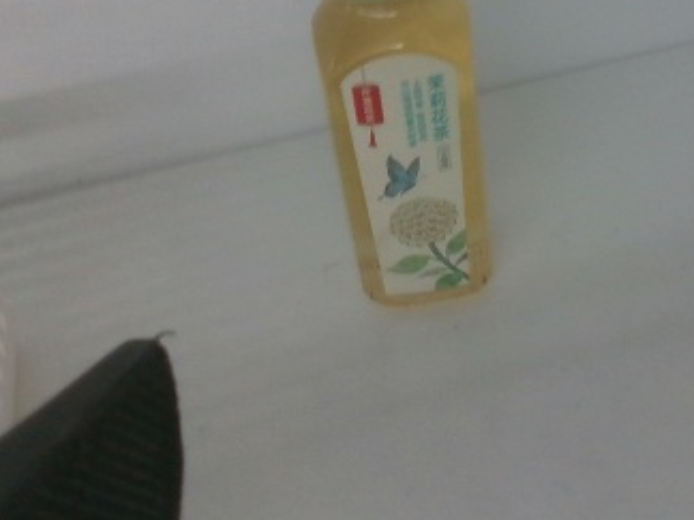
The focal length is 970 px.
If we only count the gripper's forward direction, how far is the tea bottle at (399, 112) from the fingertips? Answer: 25.5 centimetres
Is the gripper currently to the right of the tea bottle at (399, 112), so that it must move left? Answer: Yes
